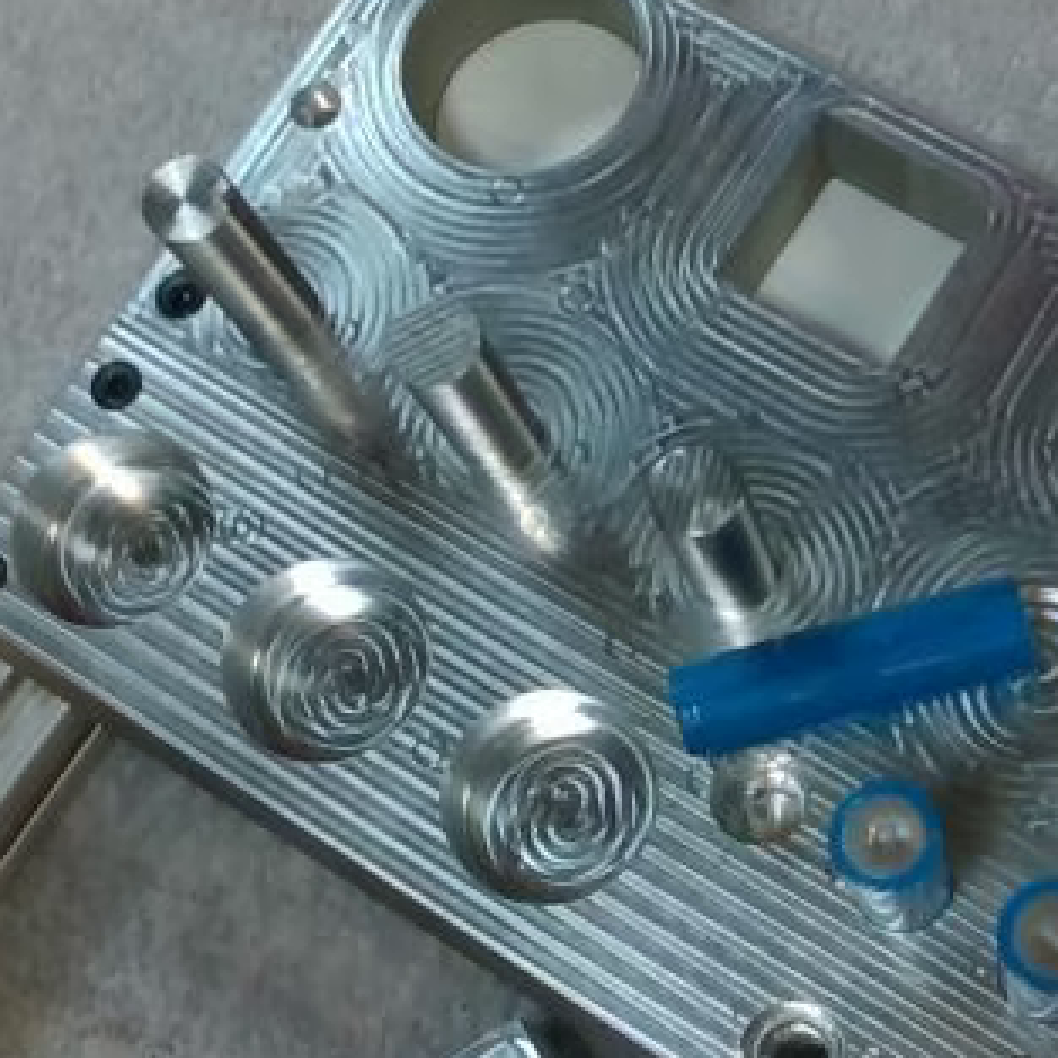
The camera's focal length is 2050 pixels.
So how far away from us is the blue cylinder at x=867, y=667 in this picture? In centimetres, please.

Around 36.1 cm

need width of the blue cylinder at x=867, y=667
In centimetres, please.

Around 1.7 cm

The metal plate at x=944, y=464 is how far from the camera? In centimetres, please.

Around 38.7 cm

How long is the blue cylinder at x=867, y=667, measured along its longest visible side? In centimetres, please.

Around 6.3 cm

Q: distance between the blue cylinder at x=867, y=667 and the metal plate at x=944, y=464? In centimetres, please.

Around 4.9 cm

